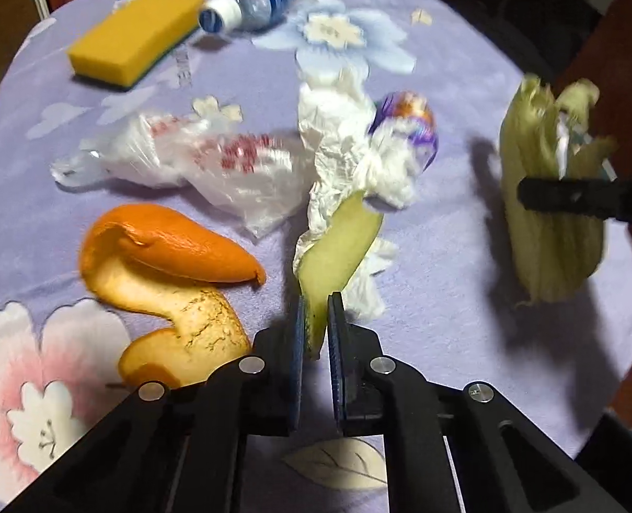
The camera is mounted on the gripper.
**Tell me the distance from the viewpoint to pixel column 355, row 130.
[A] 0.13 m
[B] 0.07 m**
[A] 0.13 m

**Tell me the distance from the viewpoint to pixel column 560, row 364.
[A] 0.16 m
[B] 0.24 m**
[A] 0.16 m

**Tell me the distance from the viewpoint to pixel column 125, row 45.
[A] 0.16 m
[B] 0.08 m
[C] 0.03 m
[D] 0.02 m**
[A] 0.16 m

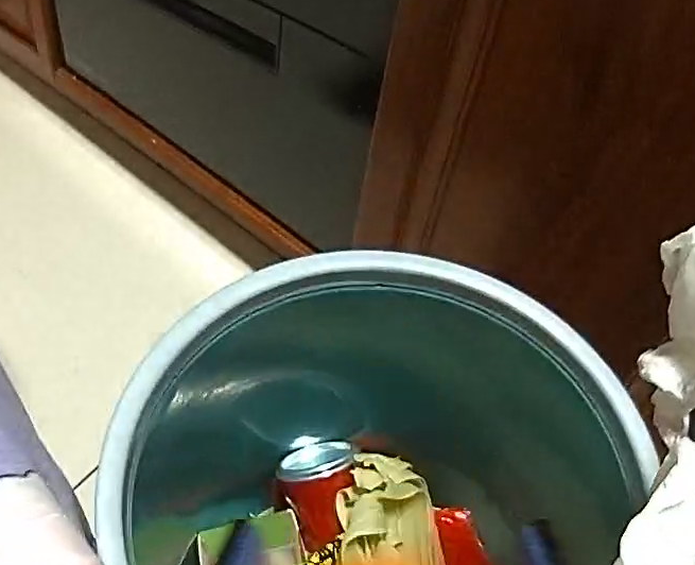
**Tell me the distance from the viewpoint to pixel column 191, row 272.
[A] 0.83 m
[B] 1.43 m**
[A] 0.83 m

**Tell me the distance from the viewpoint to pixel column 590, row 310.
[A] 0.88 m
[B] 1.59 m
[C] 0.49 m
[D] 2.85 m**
[C] 0.49 m

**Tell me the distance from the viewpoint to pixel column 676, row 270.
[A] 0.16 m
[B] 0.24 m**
[A] 0.16 m

